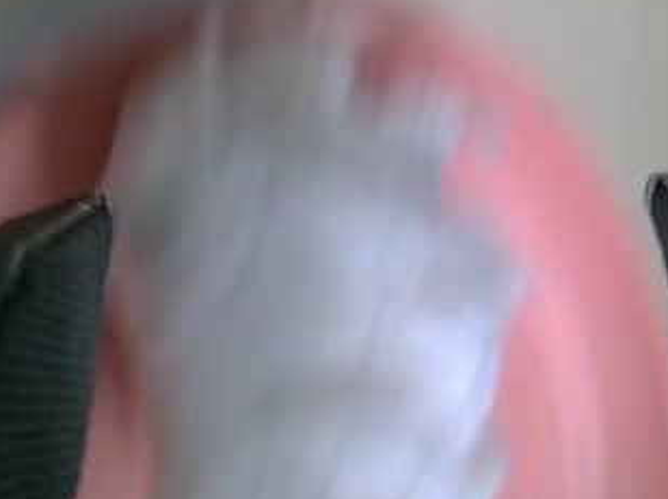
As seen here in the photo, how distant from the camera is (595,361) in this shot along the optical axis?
0.196 m

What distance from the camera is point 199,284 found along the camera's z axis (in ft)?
0.364

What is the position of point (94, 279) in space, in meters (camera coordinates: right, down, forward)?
(-0.026, 0.003, 0.092)

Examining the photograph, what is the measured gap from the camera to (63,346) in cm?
8.2

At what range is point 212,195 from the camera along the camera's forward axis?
11.5 cm

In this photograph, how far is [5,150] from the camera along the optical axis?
10.8 centimetres

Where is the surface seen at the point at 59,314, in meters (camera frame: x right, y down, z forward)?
(-0.026, 0.006, 0.080)

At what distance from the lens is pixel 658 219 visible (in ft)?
0.342

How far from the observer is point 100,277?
9.4 centimetres

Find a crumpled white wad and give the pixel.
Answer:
(316, 359)

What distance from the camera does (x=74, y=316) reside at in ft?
0.280
